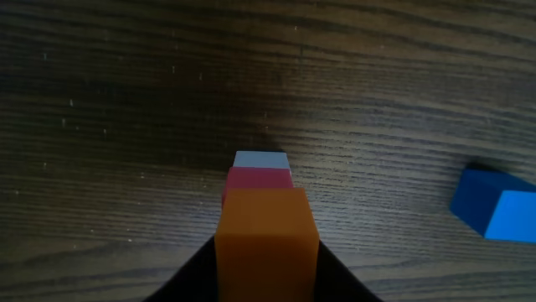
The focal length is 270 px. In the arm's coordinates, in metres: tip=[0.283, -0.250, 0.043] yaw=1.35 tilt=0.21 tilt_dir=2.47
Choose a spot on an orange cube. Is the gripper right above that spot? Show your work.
Orange cube: pixel (267, 243)
Where the gripper would land: (262, 252)
Gap right in the image ≈ 0.001 m
Gap up in the image ≈ 0.020 m
Image right, in the arm's axes = (cos(yaw), sin(yaw)) = (cos(1.35), sin(1.35)) = (0.219, 0.976)
Image up, in the arm's axes = (-sin(yaw), cos(yaw)) = (-0.976, 0.219)
Move = gap right * image right + gap up * image up = 0.001 * (0.219, 0.976) + 0.020 * (-0.976, 0.219) = (-0.019, 0.005) m
New position = tip + move = (0.283, -0.250) + (-0.019, 0.005) = (0.264, -0.245) m
Distance to move = sqrt((-0.019)^2 + 0.005^2) = 0.01965 m
Lined up (within 0.02 m)? 0.01965 < 0.02, so yes
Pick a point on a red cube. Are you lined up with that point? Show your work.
Red cube: pixel (260, 178)
Where the gripper would land: (262, 252)
Gap right in the image ≈ 0.000 m
Gap up in the image ≈ 0.023 m
Image right, in the arm's axes = (cos(yaw), sin(yaw)) = (cos(1.35), sin(1.35)) = (0.219, 0.976)
Image up, in the arm's axes = (-sin(yaw), cos(yaw)) = (-0.976, 0.219)
Move = gap right * image right + gap up * image up = 0.000 * (0.219, 0.976) + 0.023 * (-0.976, 0.219) = (-0.022, 0.005) m
New position = tip + move = (0.283, -0.250) + (-0.022, 0.005) = (0.261, -0.245) m
Distance to move = sqrt((-0.022)^2 + 0.005^2) = 0.023 m
Lined up (within 0.02 m)? 0.023 >= 0.02, so no
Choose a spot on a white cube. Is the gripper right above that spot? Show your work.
White cube: pixel (260, 159)
Where the gripper would land: (262, 252)
Gap right in the image ≈ 0.000 m
Gap up in the image ≈ 0.023 m
Image right, in the arm's axes = (cos(yaw), sin(yaw)) = (cos(1.35), sin(1.35)) = (0.219, 0.976)
Image up, in the arm's axes = (-sin(yaw), cos(yaw)) = (-0.976, 0.219)
Move = gap right * image right + gap up * image up = 0.000 * (0.219, 0.976) + 0.023 * (-0.976, 0.219) = (-0.022, 0.005) m
New position = tip + move = (0.283, -0.250) + (-0.022, 0.005) = (0.261, -0.245) m
Distance to move = sqrt((-0.022)^2 + 0.005^2) = 0.023 m
Lined up (within 0.02 m)? 0.023 >= 0.02, so no
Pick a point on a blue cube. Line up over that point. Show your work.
Blue cube: pixel (496, 204)
Where the gripper would land: (262, 252)
Gap right in the image ≈ 0.109 m
Gap up in the image ≈ 0.004 m
Image right, in the arm's axes = (cos(yaw), sin(yaw)) = (cos(1.35), sin(1.35)) = (0.219, 0.976)
Image up, in the arm's axes = (-sin(yaw), cos(yaw)) = (-0.976, 0.219)
Move = gap right * image right + gap up * image up = 0.109 * (0.219, 0.976) + 0.004 * (-0.976, 0.219) = (0.020, 0.107) m
New position = tip + move = (0.283, -0.250) + (0.020, 0.107) = (0.303, -0.143) m
Distance to move = sqrt(0.020^2 + 0.107^2) = 0.109 m
Lined up before the move (within 0.02 m)? 0.109 >= 0.02, so no
